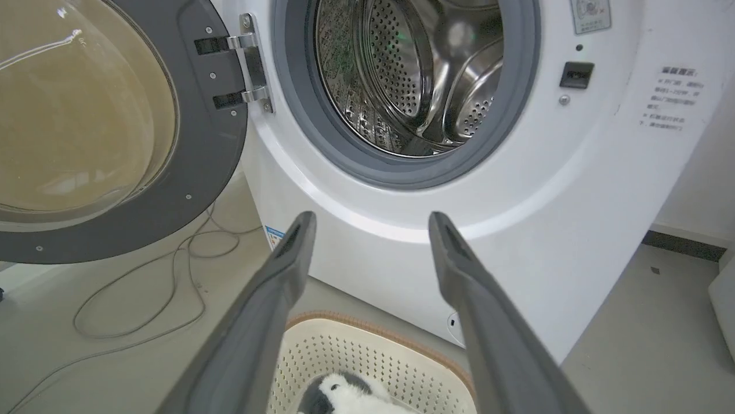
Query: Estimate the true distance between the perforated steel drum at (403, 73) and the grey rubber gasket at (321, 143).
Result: 385 mm
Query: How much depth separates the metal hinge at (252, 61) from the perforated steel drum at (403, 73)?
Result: 292 mm
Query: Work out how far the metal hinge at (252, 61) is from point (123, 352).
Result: 629 mm
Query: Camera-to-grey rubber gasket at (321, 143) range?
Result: 450 mm
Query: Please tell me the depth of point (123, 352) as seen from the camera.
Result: 565 mm
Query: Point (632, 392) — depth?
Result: 452 mm
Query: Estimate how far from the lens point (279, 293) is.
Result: 77 mm
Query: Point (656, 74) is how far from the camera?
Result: 203 mm
